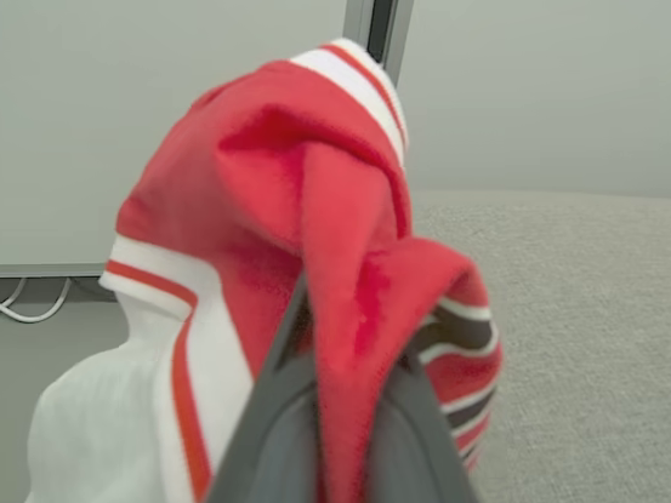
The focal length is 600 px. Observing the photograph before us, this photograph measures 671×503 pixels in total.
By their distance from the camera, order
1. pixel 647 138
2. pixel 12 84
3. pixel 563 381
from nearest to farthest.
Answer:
pixel 563 381, pixel 12 84, pixel 647 138

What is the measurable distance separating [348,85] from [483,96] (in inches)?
25.87

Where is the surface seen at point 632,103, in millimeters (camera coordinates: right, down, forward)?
(391, -195, 770)

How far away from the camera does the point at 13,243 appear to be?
2.435ft

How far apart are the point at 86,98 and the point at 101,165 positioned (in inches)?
3.21

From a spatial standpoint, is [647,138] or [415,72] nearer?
[415,72]

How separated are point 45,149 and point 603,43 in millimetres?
676

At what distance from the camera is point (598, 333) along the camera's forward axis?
32.0 centimetres

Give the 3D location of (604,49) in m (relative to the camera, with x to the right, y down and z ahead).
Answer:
(0.332, -0.250, 0.721)

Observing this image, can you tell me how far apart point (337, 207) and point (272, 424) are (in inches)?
1.49

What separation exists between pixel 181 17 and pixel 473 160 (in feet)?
1.32

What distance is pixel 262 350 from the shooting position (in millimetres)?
100

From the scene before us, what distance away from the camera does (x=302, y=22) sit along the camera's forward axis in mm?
651

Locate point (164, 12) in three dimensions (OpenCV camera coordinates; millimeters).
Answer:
(-179, -250, 621)

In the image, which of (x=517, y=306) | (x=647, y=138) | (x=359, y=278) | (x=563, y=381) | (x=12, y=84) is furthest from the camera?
(x=647, y=138)

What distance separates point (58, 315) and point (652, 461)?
75.6cm

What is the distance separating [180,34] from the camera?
2.088 feet

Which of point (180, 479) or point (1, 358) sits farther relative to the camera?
point (1, 358)

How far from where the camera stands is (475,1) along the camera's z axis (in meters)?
0.67

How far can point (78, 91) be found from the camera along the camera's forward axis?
0.65 metres

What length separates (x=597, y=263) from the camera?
0.38m

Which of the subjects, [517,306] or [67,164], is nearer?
[517,306]

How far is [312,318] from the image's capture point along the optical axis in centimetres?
8.5
